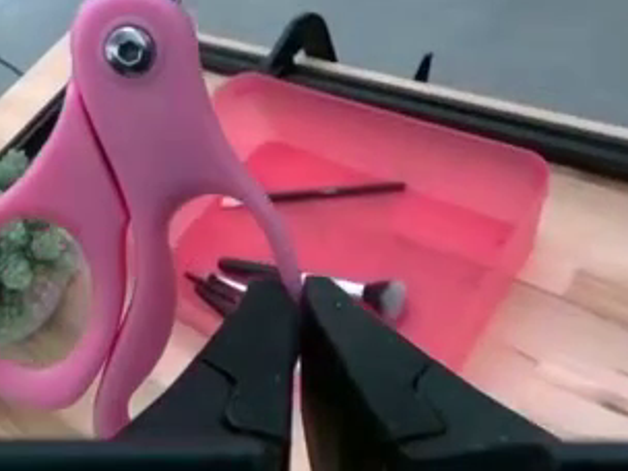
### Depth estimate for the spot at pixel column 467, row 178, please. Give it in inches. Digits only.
18.3

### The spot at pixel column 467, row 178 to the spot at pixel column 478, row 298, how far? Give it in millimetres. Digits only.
93

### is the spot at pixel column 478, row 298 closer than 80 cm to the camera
yes

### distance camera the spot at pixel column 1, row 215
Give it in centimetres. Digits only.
9.6

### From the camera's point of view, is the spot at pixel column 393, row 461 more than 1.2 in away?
yes

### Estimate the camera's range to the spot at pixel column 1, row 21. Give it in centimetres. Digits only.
275.2

